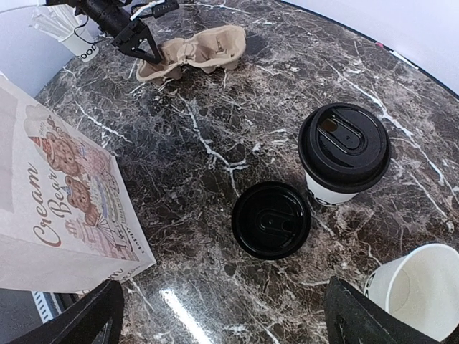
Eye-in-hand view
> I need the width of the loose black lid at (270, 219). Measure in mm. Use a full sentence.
The estimated width of the loose black lid at (270, 219) is 89 millimetres.
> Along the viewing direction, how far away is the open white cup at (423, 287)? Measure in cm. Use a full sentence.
The open white cup at (423, 287) sits 19.5 centimetres from the camera.
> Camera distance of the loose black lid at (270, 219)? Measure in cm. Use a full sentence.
The camera is separated from the loose black lid at (270, 219) by 28.1 centimetres.
